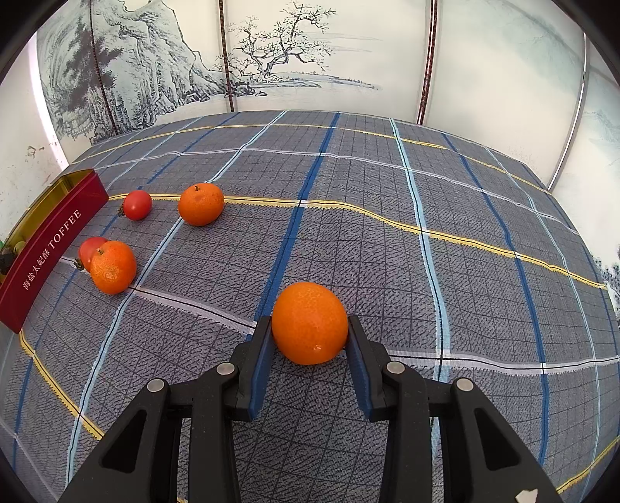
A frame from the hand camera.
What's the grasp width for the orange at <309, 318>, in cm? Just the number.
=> 3.4
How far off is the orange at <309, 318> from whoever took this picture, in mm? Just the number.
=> 98
